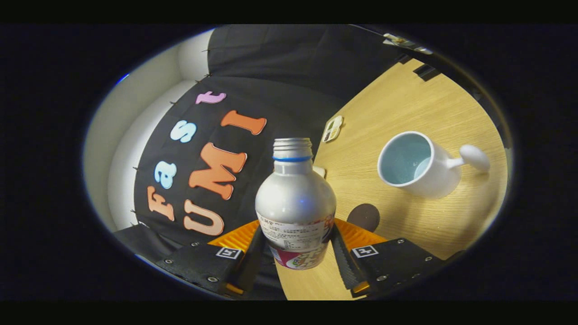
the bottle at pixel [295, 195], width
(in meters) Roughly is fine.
I'd say 0.06 meters.
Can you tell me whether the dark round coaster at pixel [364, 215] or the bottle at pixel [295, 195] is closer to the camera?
That's the bottle.
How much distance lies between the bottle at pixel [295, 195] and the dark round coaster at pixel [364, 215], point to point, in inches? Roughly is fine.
~7 inches
